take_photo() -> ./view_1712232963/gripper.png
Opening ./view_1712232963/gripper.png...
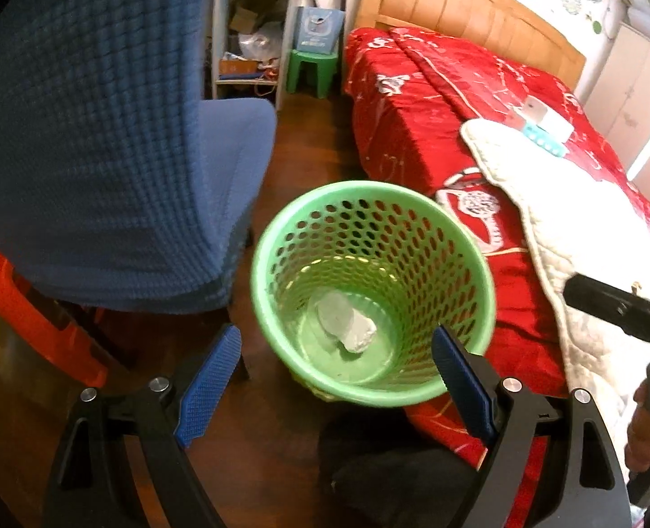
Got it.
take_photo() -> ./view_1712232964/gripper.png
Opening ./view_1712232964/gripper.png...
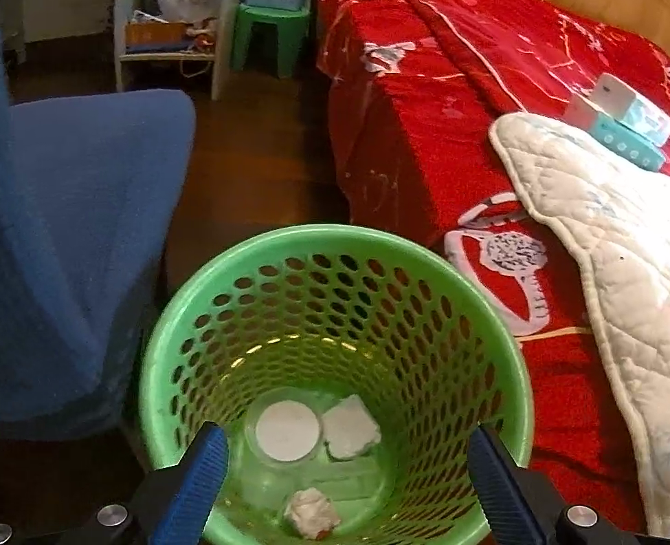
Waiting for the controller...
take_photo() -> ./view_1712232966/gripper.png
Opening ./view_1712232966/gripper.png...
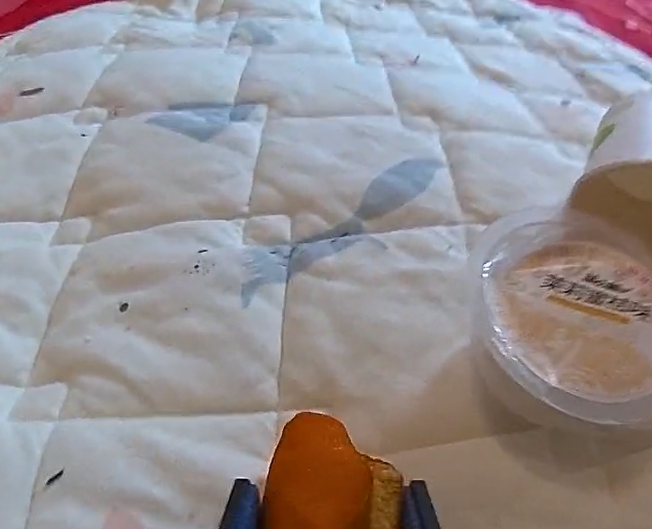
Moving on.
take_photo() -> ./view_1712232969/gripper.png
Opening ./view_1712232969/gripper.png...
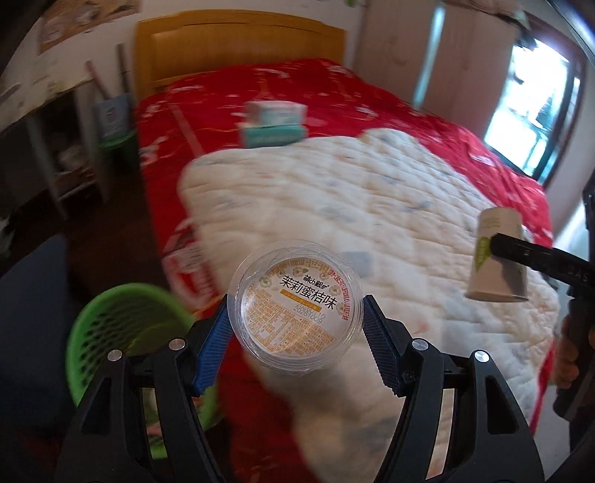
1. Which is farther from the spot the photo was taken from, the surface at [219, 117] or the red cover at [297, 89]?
red cover at [297, 89]
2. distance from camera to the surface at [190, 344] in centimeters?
7.1
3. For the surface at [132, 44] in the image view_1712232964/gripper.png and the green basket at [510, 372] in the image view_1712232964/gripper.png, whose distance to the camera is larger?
surface at [132, 44] in the image view_1712232964/gripper.png
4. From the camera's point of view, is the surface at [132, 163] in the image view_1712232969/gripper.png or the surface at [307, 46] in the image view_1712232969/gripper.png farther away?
surface at [307, 46] in the image view_1712232969/gripper.png
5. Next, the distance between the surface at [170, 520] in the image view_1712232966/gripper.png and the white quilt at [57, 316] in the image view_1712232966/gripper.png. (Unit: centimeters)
8.0
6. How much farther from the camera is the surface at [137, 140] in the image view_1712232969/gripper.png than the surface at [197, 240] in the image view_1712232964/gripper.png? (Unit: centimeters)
21.0
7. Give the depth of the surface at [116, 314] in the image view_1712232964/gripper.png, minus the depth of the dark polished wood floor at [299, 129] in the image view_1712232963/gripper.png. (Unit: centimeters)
-91.8
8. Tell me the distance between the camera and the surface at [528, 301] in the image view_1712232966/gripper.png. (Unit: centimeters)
14.1
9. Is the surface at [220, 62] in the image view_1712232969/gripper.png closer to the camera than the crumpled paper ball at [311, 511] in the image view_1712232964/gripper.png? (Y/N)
N
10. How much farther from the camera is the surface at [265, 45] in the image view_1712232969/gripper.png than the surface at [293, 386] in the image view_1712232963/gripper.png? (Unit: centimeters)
61.7
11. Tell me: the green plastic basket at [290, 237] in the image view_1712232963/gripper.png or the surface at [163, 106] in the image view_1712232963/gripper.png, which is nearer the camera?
surface at [163, 106] in the image view_1712232963/gripper.png
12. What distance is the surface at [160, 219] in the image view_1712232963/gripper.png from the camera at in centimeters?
16.9
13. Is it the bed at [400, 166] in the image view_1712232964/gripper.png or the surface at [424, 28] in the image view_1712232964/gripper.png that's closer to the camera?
bed at [400, 166] in the image view_1712232964/gripper.png
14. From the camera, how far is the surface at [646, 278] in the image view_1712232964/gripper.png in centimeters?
27.6
